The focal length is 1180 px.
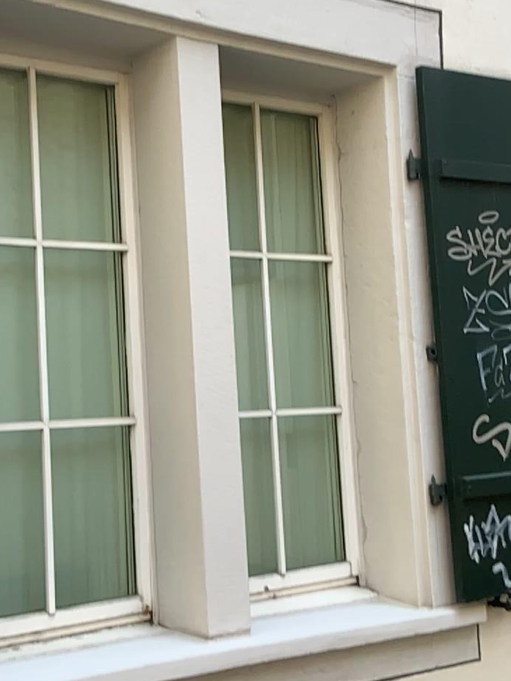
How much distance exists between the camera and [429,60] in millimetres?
3865

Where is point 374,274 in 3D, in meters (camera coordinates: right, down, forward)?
(0.38, -0.21, 3.82)

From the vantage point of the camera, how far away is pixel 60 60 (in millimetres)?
3226

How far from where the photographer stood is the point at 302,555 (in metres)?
3.79

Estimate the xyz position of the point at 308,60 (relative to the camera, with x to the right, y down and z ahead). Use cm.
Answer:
(16, -86, 359)

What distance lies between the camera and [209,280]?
3.24 metres

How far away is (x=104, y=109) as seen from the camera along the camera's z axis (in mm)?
3419

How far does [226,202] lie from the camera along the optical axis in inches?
142

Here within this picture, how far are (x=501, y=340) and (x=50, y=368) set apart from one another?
60.5 inches

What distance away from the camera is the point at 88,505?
10.8 feet

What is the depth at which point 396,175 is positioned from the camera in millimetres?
3739

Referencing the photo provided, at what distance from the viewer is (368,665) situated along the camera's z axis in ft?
11.5

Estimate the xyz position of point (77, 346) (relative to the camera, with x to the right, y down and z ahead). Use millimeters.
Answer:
(-504, 17, 3309)
